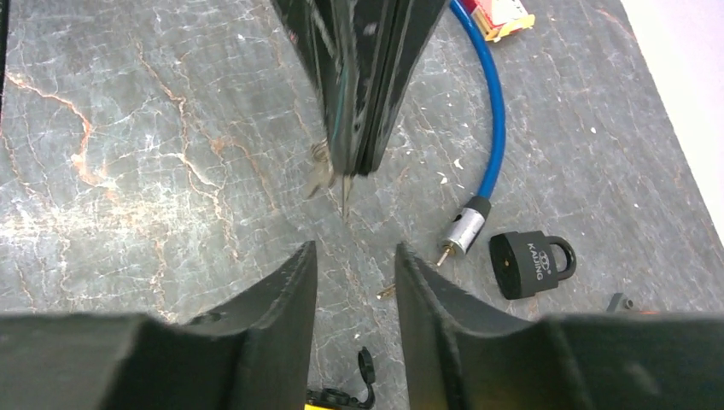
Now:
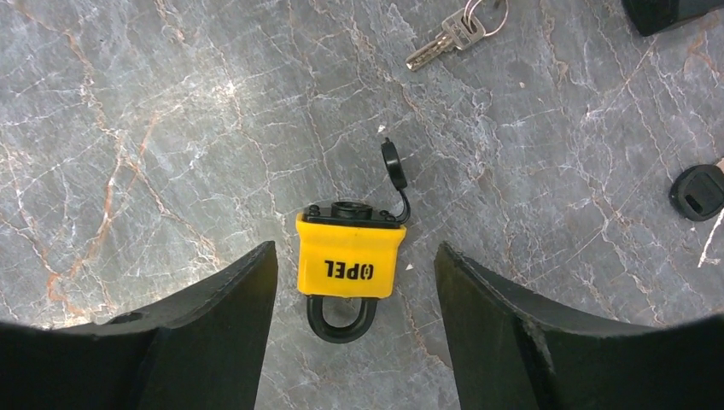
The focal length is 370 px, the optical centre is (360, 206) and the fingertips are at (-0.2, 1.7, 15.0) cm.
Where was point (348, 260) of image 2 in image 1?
out of view
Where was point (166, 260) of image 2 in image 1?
out of view
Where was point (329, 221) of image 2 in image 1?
[324, 405]
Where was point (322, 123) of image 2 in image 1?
[319, 327]
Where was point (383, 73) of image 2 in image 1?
[362, 299]
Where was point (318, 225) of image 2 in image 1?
[316, 407]
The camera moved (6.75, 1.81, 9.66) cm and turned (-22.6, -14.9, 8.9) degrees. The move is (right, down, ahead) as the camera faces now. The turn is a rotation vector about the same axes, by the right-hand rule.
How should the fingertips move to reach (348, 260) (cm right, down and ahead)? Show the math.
Same point in image 1: out of view, so can't triangulate
Depth ≈ 16.2 cm
Right of the camera = (x − centre x) × depth / focal length = (348 − 360) × 16.2 / 370 = -0.5 cm
Down from the camera = (y − centre y) × depth / focal length = (260 − 206) × 16.2 / 370 = 2.4 cm
Offset = (right, down, depth) − fingertips = (-0.5, 2.4, 16.2) − (-0.2, 1.7, 15.0) = (-0.3, 0.7, 1.2) cm
Is that point where the fingertips would close? maybe
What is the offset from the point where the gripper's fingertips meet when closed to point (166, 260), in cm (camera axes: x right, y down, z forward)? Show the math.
Same point in image 1: out of view, so can't triangulate
Depth ≈ 18.7 cm
Right of the camera = (x − centre x) × depth / focal length = (166 − 360) × 18.7 / 370 = -9.8 cm
Down from the camera = (y − centre y) × depth / focal length = (260 − 206) × 18.7 / 370 = 2.7 cm
Offset = (right, down, depth) − fingertips = (-9.8, 2.7, 18.7) − (-0.2, 1.7, 15.0) = (-9.6, 1.0, 3.7) cm
Is that point where the fingertips would close? no
